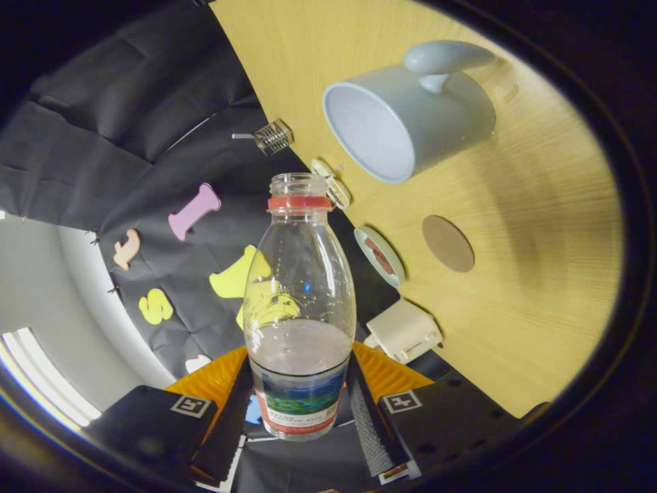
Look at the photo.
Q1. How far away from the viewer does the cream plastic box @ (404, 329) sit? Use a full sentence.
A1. From the viewpoint of this photo, the cream plastic box @ (404, 329) is 506 millimeters away.

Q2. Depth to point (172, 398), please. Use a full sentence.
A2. By my estimate, point (172, 398) is 52 millimeters from the camera.

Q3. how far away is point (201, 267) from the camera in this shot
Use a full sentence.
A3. Point (201, 267) sits 874 millimeters from the camera.

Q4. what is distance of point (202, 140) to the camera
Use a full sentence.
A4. Measured from the camera, point (202, 140) is 847 millimeters away.

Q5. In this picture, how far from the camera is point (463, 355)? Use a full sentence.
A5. From where the picture was taken, point (463, 355) is about 489 millimeters away.

